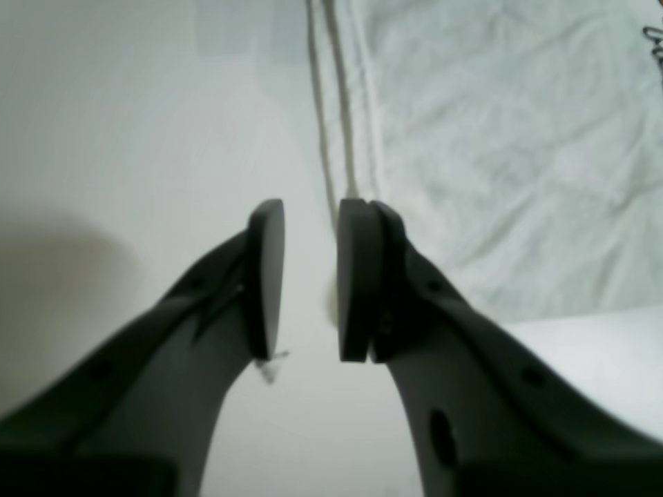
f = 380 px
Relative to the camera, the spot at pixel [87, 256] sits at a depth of 18.3 cm.
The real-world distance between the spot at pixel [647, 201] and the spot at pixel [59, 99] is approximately 35.0 cm.
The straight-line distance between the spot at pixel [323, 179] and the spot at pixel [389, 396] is 11.7 cm.
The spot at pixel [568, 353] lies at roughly 20.5 cm from the camera.
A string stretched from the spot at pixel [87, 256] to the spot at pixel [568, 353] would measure 25.6 cm.
